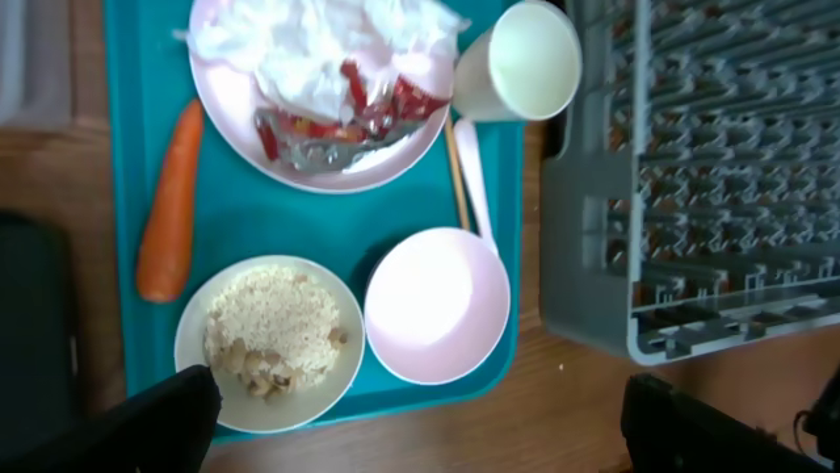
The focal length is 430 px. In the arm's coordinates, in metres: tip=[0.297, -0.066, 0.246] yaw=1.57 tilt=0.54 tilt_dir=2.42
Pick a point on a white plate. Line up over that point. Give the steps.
White plate: at (225, 111)
Going straight down, the gripper lands at: (305, 267)
Error right in the image ≈ -0.051 m
Error up in the image ≈ 0.107 m
Image right, in the arm's axes = (cos(yaw), sin(yaw)) = (cos(1.57), sin(1.57)) = (0.001, 1.000)
Image up, in the arm's axes = (-sin(yaw), cos(yaw)) = (-1.000, 0.001)
Move = error right × image right + error up × image up = -0.051 × (0.001, 1.000) + 0.107 × (-1.000, 0.001) = (-0.107, -0.051) m
Target = tip + move = (0.297, -0.066) + (-0.107, -0.051) = (0.190, -0.117) m
Distance to move = √((-0.107)² + (-0.051)²) = 0.119 m
Lined up before the move (within 0.02 m)? 0.119 ≥ 0.02, so no
